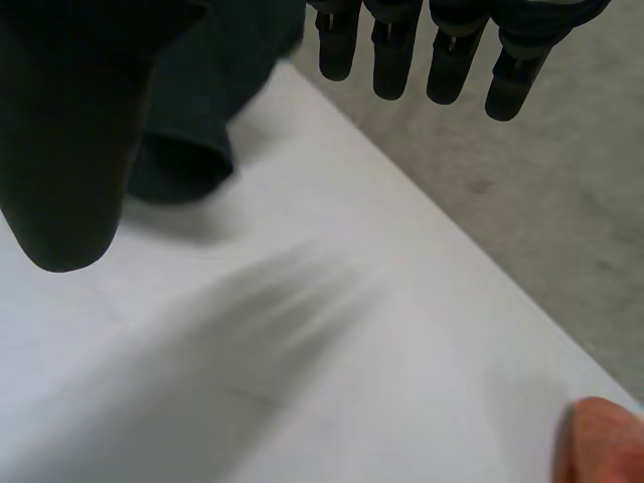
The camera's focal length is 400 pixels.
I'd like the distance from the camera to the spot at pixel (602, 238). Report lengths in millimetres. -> About 545 millimetres.
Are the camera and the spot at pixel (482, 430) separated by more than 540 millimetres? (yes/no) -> No.
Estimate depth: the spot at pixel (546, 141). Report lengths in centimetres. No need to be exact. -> About 55 centimetres.
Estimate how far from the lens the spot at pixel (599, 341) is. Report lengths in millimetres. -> About 578 millimetres.
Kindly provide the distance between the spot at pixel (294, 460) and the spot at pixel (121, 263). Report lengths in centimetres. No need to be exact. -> About 17 centimetres.
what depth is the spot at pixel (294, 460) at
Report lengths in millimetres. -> About 234 millimetres.
